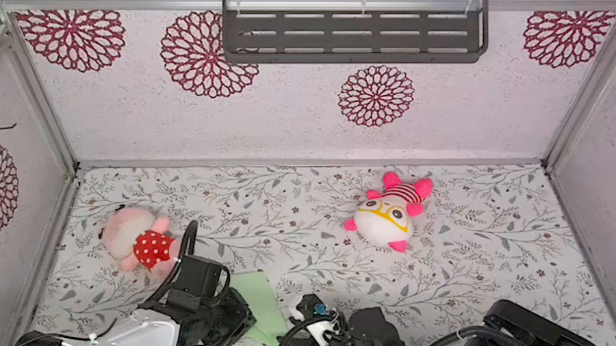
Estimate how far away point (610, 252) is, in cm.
108.7
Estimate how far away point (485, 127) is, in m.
1.222
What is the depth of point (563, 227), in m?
1.128
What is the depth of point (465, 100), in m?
1.158
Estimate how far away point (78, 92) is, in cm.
112.6
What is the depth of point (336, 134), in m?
1.234
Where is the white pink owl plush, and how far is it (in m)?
(385, 217), 1.040 m
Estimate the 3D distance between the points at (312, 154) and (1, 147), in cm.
67.9
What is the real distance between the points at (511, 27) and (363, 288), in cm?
60.0
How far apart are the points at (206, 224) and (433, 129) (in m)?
0.588
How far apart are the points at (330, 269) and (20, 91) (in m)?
0.750
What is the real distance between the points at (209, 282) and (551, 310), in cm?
67.2
